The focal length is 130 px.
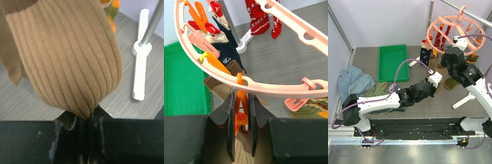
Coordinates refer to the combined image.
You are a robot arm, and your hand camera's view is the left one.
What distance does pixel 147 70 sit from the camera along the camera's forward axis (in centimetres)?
42.5

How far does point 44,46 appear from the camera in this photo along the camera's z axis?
83mm

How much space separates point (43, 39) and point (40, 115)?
329 millimetres

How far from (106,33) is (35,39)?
44 millimetres

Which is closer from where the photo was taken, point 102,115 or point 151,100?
point 102,115

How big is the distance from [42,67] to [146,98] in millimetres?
374

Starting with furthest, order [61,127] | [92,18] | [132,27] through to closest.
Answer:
1. [132,27]
2. [92,18]
3. [61,127]

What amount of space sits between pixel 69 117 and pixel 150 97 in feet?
1.217

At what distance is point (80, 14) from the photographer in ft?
0.264

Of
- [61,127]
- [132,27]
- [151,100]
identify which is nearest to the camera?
[61,127]

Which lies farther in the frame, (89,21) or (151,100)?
(151,100)

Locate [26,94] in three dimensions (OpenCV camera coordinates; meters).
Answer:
(-0.163, 0.036, 0.403)

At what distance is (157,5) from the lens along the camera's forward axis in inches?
12.06

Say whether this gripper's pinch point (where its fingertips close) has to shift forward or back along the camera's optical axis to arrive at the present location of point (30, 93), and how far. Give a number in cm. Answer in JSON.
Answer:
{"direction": "forward", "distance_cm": 25.5}

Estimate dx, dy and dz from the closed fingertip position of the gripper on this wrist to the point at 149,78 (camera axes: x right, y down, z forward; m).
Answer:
(0.210, -0.030, 0.264)

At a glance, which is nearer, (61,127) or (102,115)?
(61,127)

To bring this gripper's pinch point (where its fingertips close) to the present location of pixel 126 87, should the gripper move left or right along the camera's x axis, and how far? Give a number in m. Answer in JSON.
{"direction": "right", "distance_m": 0.131}

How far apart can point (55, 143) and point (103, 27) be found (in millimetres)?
71

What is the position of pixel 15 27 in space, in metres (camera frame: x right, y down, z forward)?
(-0.042, -0.034, 0.086)

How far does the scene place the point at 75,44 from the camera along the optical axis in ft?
0.267

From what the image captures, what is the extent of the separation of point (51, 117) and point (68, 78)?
31.6cm

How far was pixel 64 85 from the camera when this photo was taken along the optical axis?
85 millimetres

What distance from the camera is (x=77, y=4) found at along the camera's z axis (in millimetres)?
80

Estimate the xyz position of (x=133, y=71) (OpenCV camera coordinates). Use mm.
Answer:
(165, -35, 426)

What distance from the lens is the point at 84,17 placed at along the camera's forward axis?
0.081 meters

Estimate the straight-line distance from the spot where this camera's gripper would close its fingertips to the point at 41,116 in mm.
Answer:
264

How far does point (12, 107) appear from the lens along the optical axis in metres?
0.387
